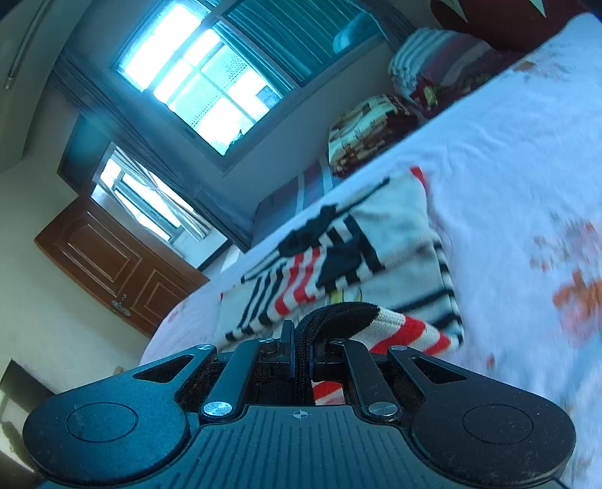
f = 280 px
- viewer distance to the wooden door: 209 centimeters.
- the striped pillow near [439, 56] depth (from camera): 94 centimeters.
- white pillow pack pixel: Not in view.
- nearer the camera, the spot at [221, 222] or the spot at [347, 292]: The spot at [347, 292].
